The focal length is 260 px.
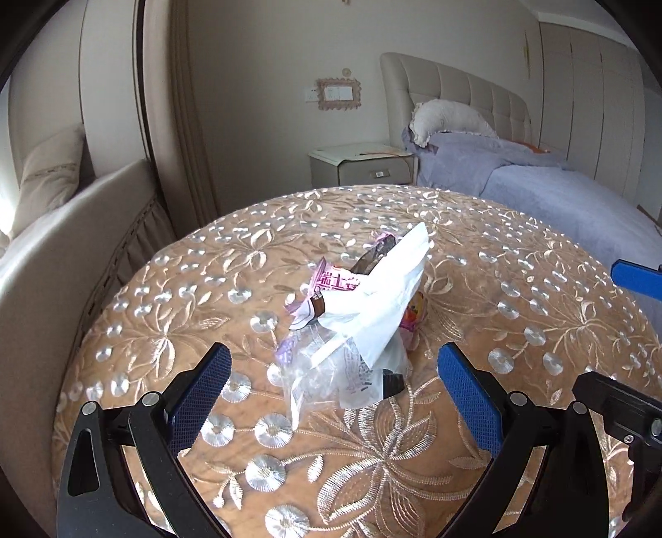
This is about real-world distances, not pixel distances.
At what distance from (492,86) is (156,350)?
100.63 inches

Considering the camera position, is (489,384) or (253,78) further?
(253,78)

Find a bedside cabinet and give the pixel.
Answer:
(360,166)

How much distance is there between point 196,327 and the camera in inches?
8.04

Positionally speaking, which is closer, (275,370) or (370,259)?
(275,370)

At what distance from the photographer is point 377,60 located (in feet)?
3.56

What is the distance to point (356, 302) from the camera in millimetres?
137

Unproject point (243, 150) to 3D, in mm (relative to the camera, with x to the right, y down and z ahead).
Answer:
(-465, -655, 1149)

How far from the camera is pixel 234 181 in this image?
1.22 m

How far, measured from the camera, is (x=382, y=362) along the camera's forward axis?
137mm

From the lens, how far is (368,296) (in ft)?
0.43

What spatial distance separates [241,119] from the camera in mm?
1050

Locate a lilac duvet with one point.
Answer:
[559, 195]

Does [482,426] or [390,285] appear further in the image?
[390,285]

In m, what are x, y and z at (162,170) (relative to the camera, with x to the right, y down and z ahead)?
(-0.558, -0.350, 0.644)

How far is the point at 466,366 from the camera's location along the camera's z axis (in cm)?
8.6

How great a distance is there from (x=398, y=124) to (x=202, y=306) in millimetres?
1465

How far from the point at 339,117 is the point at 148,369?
148.0 centimetres

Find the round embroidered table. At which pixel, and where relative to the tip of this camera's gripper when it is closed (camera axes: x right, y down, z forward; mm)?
[372, 455], offset (24, 70, -9)

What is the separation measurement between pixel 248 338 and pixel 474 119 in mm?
1794
